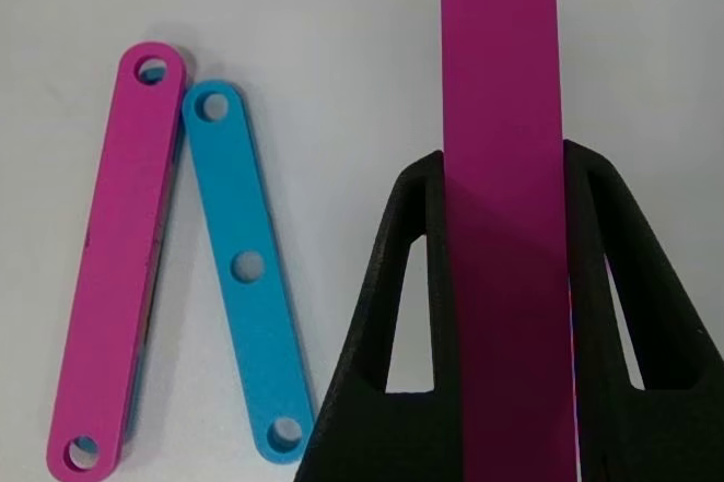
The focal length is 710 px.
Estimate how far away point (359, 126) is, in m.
0.226
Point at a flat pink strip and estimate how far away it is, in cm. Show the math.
Location: (501, 130)
Edge pixels: (444, 176), (563, 171)
Apparent size = √((563 − 444)² + (176 − 171)²) = 119 px
Real size ≈ 2.0 cm
Depth = focal length × real size / apparent size = 710 × 2.0 / 119 = 11.9 cm
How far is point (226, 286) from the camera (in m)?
0.209
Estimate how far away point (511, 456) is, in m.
0.117
